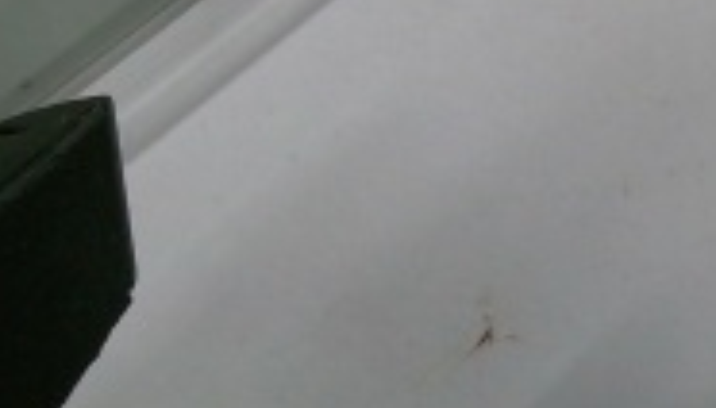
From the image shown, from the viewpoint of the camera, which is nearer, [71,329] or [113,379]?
[71,329]

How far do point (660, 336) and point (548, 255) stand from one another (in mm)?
25

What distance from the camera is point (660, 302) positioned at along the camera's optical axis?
14.7 cm

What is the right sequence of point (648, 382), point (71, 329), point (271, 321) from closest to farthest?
point (71, 329) → point (648, 382) → point (271, 321)

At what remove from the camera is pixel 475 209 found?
0.164m

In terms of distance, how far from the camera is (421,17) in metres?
0.186

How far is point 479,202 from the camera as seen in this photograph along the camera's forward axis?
0.164 metres

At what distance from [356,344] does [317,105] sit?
53mm

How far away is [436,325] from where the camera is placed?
15.6cm

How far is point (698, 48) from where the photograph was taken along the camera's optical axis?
0.165 metres

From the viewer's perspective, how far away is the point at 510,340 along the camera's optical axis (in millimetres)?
152

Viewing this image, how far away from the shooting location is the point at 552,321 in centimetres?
15.1

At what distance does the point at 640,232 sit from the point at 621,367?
2.6 centimetres

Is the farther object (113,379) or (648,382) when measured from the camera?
(113,379)

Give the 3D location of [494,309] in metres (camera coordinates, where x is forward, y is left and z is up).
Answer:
(0.155, -0.026, -0.019)

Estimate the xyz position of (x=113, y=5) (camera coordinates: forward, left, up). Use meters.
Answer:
(0.187, 0.053, 0.043)

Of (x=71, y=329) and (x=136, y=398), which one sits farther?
(x=136, y=398)

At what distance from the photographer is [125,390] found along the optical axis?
0.167 metres

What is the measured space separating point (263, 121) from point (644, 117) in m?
0.081

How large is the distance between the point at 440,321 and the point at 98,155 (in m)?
0.083

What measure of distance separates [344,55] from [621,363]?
0.291 feet

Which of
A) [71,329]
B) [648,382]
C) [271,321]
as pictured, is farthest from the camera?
[271,321]

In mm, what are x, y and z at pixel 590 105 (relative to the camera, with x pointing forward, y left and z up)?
(166, -48, 20)
